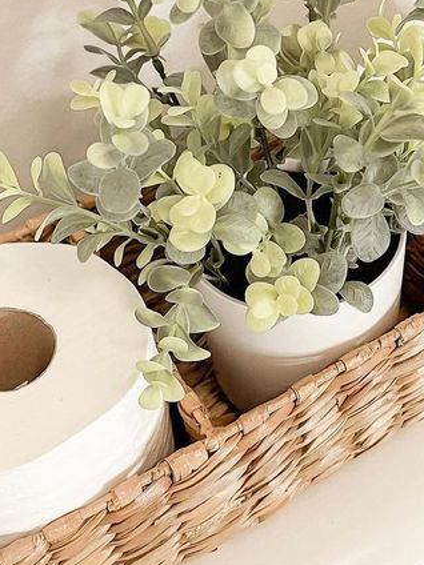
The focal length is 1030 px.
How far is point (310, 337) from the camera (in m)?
0.496
